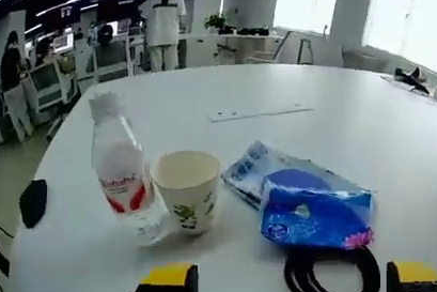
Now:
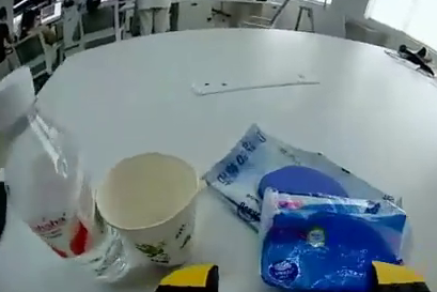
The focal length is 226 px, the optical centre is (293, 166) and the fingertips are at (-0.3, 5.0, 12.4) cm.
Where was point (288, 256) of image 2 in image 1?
[281, 222]
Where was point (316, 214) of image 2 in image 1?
[302, 193]
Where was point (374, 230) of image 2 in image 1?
[347, 206]
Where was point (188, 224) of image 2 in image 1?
[213, 193]
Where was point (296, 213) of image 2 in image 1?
[287, 191]
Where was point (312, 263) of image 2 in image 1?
[300, 227]
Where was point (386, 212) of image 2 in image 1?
[358, 195]
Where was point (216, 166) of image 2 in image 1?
[230, 168]
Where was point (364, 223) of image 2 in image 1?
[339, 201]
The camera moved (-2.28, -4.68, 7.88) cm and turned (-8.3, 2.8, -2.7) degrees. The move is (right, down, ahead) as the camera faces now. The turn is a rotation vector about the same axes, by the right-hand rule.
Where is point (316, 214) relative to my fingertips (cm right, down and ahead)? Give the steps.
In image 1: (302, 193)
Lens distortion: small
Without the rotation = (302, 193) rotated by (8.3, -2.8, 2.7) degrees = (290, 160)
Shift in y = 160 - 214 = -54 px
Pixels from centre = 160 - 166 = -6 px
Depth = (focal length · move down - pixels from centre · move ahead) / shift = (226 · (-4.68) - (-6) · 7.88) / (-54) = (-1057.68 - (-47.28)) / (-54) = -1010.4 / (-54) = 18.7 cm
Right of the camera ≈ 2.0 cm
Down from the camera ≈ 4.1 cm
Offset = (right, down, depth) - fingertips = (2.0, 4.1, 18.7) - (-0.3, 5.0, 12.4) = (2.3, -0.9, 6.3) cm
Would the fingertips close on that exact spot? no
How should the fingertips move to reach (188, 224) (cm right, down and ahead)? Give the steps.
In image 1: (213, 193)
Lens distortion: large, but it has little effect on this depth
Without the rotation = (213, 193) rotated by (8.3, -2.8, 2.7) degrees = (200, 156)
Shift in y = 156 - 224 = -68 px
Pixels from centre = 156 - 166 = -10 px
Depth = (focal length · move down - pixels from centre · move ahead) / shift = (226 · (-4.68) - (-10) · 7.88) / (-68) = (-1057.68 - (-78.8)) / (-68) = -978.88 / (-68) = 14.4 cm
Right of the camera ≈ -7.4 cm
Down from the camera ≈ 4.1 cm
Offset = (right, down, depth) - fingertips = (-7.4, 4.1, 14.4) - (-0.3, 5.0, 12.4) = (-7.1, -0.9, 2.0) cm
Would the fingertips close on that exact spot? no
